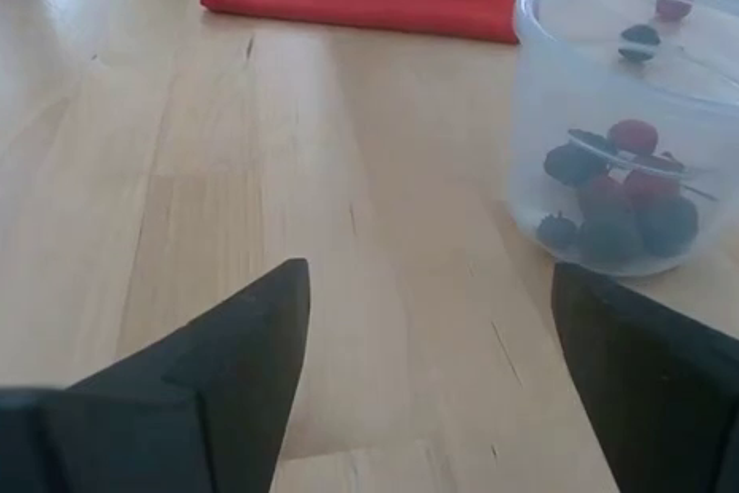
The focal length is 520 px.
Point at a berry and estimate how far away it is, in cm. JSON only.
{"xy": [631, 134], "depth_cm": 15.9}
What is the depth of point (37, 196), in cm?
21.6
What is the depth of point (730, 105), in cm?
14.1
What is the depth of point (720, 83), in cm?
21.3
